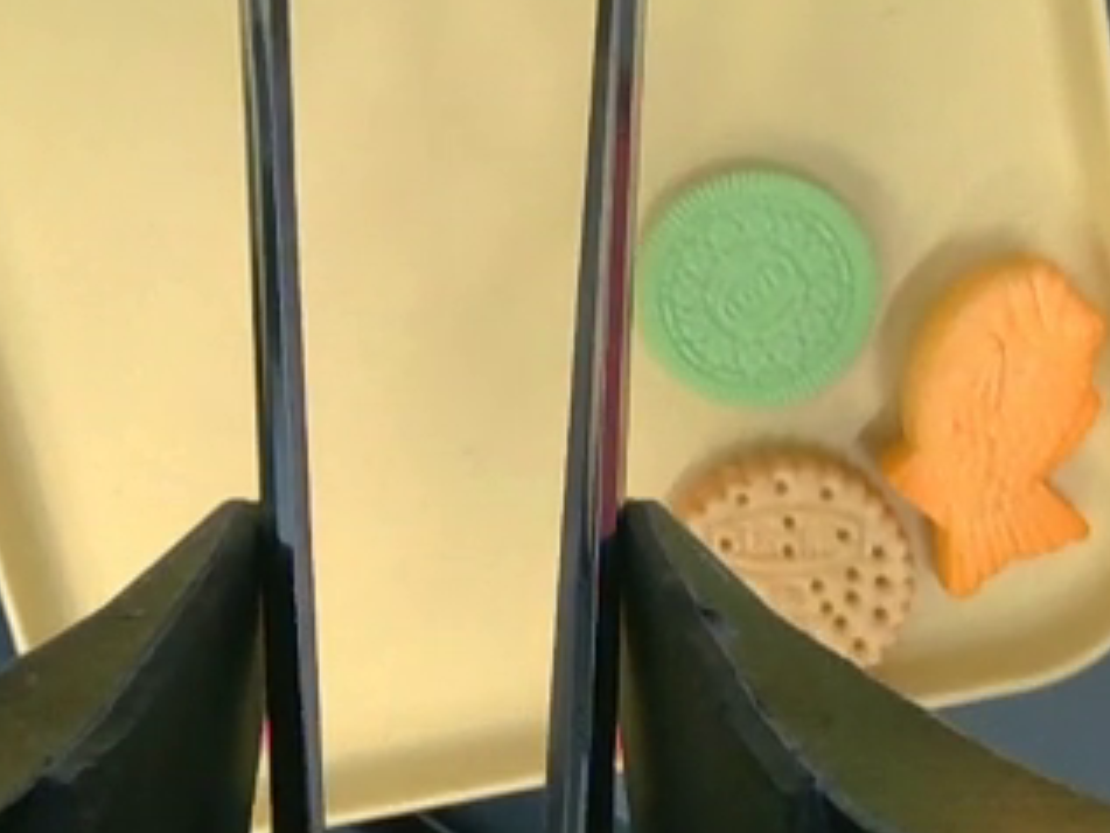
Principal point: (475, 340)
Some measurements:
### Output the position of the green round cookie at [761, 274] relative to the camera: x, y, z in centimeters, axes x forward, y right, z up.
[25.0, 5.2, 1.2]

